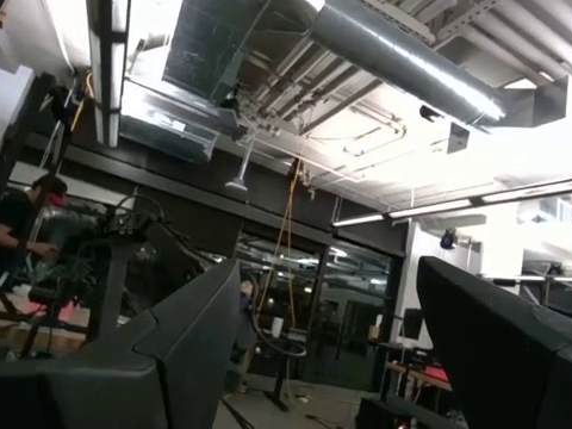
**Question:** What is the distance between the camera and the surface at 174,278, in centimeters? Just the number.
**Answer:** 64.8

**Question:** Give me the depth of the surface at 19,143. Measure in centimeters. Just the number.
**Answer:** 229.3

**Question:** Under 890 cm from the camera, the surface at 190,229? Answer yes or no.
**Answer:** yes

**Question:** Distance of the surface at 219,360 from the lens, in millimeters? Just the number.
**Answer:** 88

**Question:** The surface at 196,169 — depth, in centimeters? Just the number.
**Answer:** 477.1

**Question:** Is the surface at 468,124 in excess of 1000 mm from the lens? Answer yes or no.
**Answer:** yes

